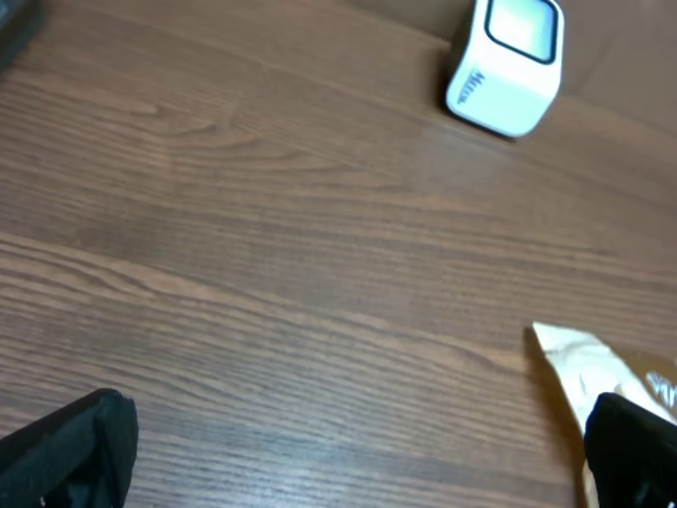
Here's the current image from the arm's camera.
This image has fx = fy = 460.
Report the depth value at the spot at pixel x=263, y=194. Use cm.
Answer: 29.4 centimeters.
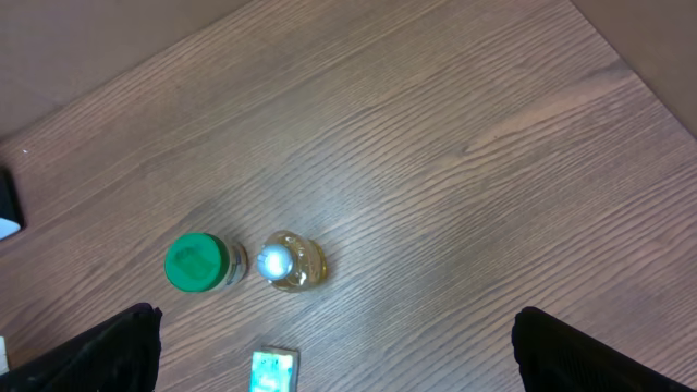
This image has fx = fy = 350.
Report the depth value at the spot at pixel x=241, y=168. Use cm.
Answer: 49.3 centimeters.
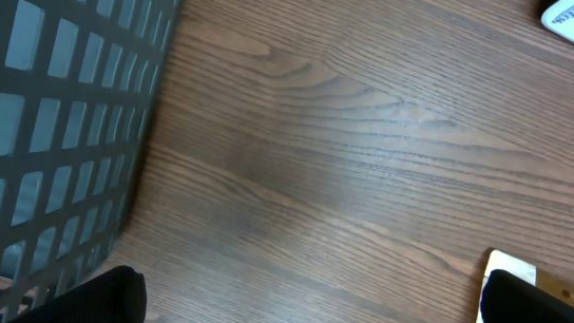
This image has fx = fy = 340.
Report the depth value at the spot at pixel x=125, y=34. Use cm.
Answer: 21.3 centimeters.
